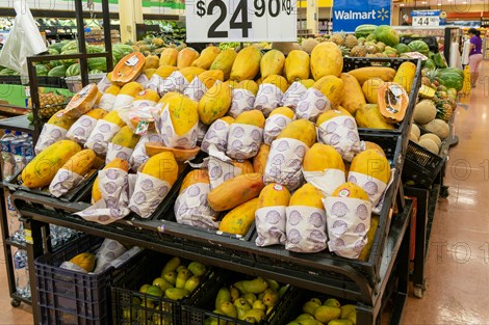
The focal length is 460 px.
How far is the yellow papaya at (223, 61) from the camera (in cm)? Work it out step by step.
Edge pixels: (236, 52), (224, 77)
True span ≈ 13.3 cm
Span in the image = √((236 − 224)² + (77 − 52)²) = 28 px
Distance from the camera = focal length × true span / span in the image = 460 × 13.3 / 28 = 218.5 cm
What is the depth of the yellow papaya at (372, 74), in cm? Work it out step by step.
Edge pixels: (350, 74), (395, 70)
True span ≈ 20.4 cm
Span in the image = √((395 − 350)² + (74 − 70)²) = 45 px
Distance from the camera = focal length × true span / span in the image = 460 × 20.4 / 45 = 208.5 cm
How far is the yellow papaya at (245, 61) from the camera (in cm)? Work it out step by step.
Edge pixels: (247, 46), (247, 79)
True span ≈ 15.3 cm
Span in the image = 79 − 46 = 33 px
Distance from the camera = focal length × true span / span in the image = 460 × 15.3 / 33 = 213.3 cm
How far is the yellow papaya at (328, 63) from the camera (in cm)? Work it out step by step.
Edge pixels: (326, 41), (326, 76)
True span ≈ 14.9 cm
Span in the image = 76 − 41 = 35 px
Distance from the camera = focal length × true span / span in the image = 460 × 14.9 / 35 = 195.8 cm
